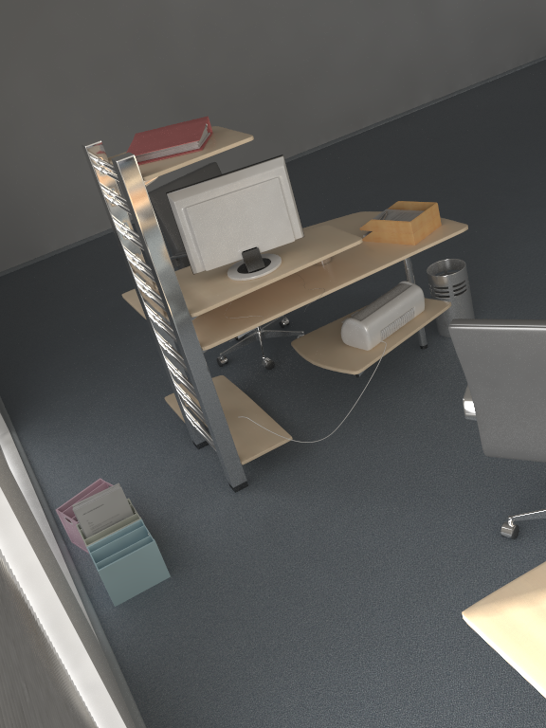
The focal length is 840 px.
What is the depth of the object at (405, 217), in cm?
398.2
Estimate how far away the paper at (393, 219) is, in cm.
399.1
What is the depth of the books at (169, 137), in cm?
339.7
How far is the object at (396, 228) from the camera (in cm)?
400.9
